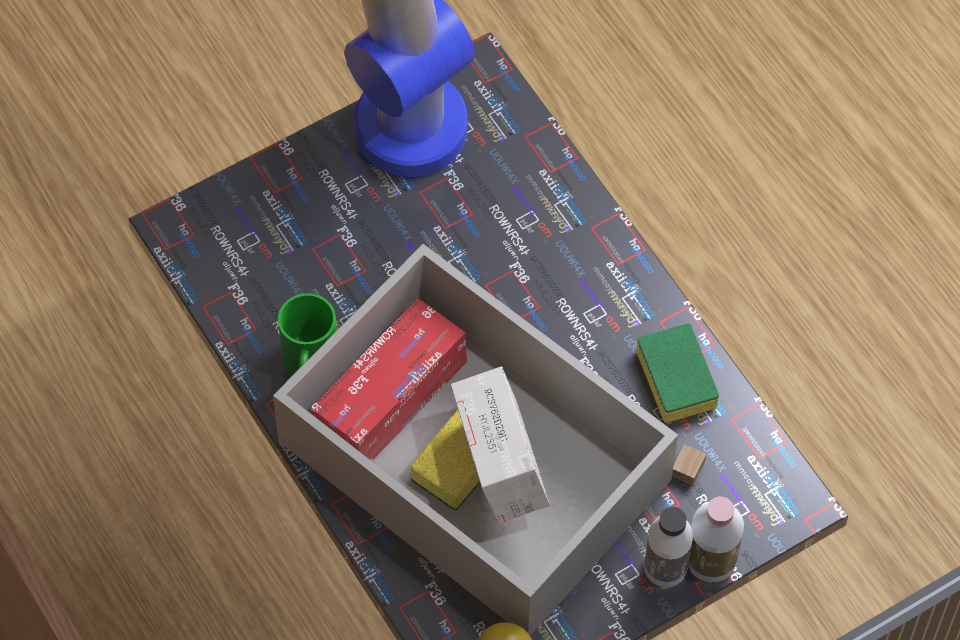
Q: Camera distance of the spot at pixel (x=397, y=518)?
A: 3.46 metres
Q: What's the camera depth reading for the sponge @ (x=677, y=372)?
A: 3.57 metres
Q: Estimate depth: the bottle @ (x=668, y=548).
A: 3.39 metres
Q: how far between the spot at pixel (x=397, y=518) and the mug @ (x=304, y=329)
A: 0.28 metres
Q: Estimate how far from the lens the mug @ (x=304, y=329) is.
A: 3.61 metres
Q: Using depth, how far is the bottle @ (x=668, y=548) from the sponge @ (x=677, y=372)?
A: 0.26 metres
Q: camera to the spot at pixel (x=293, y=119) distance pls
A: 4.73 metres
